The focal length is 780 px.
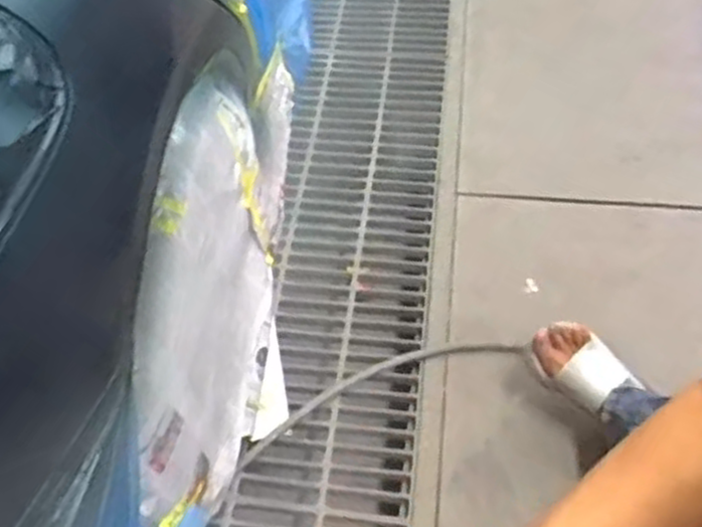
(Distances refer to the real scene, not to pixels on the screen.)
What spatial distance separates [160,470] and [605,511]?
2.135 feet

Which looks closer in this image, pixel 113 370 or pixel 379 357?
pixel 113 370

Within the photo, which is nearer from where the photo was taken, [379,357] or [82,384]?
[82,384]

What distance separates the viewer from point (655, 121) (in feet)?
5.70

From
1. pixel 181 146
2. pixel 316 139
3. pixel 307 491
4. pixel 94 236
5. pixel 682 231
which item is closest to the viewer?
pixel 94 236

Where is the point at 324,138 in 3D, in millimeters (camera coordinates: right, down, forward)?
(-61, -288, 1771)

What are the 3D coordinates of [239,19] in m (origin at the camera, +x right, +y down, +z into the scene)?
(-0.168, -0.368, 1.150)

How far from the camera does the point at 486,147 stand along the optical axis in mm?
1709

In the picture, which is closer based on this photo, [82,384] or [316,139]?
[82,384]

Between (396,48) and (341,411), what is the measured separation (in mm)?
943

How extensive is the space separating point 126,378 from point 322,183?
3.089ft

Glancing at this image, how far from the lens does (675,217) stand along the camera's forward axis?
1618 millimetres

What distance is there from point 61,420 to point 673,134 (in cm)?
144.2

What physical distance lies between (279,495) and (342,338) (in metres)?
0.31

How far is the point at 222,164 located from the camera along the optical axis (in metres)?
1.09

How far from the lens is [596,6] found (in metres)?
1.96

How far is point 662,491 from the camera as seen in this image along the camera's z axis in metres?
0.42

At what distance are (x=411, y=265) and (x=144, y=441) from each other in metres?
0.78

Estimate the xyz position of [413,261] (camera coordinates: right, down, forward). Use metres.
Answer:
(0.126, -0.005, 1.572)

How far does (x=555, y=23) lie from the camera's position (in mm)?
1926

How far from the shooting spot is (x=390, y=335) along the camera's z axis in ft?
4.88

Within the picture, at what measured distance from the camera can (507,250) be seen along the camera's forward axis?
1.56m

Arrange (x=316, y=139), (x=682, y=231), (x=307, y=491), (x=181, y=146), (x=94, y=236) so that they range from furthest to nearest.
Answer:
(x=316, y=139) → (x=682, y=231) → (x=307, y=491) → (x=181, y=146) → (x=94, y=236)
